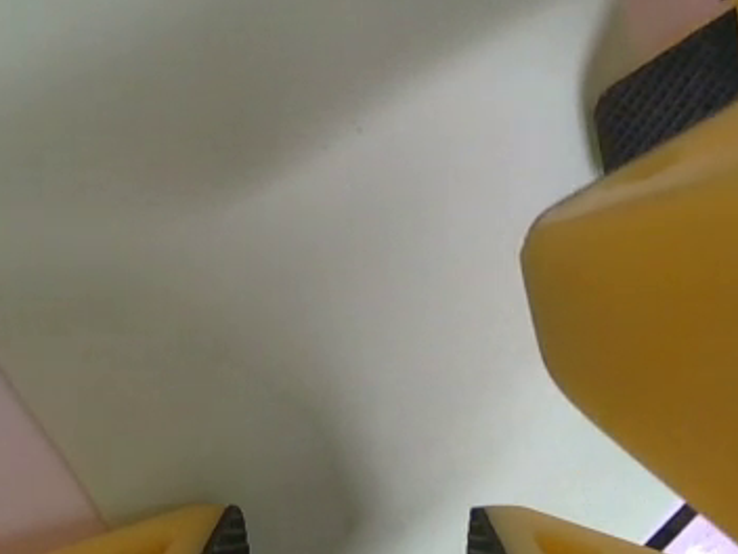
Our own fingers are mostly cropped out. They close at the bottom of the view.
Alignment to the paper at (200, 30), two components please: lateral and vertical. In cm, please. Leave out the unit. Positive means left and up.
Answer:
[+1.7, +5.3]
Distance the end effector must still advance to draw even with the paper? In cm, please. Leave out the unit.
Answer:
2.1
